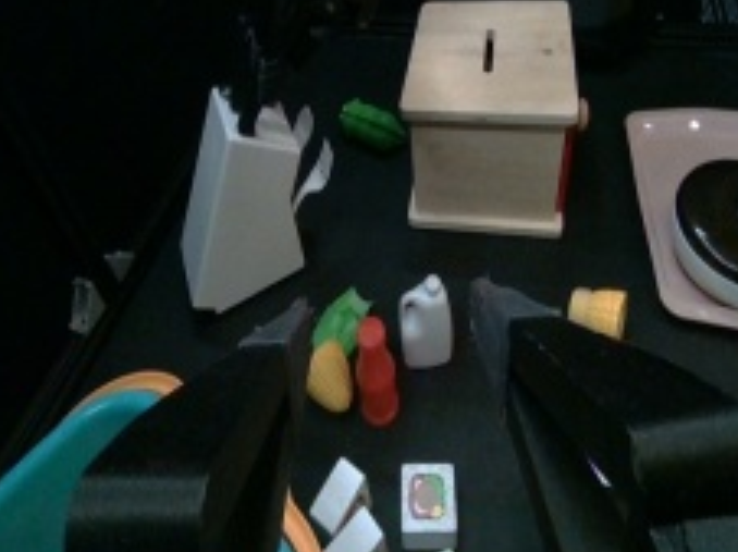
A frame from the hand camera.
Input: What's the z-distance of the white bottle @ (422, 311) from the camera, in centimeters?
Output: 39.7 centimeters
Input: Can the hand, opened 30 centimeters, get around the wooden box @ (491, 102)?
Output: yes
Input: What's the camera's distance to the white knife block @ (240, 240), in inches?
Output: 18.2 inches
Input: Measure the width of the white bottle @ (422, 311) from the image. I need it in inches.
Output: 1.5 inches
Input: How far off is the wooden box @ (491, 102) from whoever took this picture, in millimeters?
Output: 445 millimeters
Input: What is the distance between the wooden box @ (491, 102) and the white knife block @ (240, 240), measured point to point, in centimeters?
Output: 24.3 centimeters
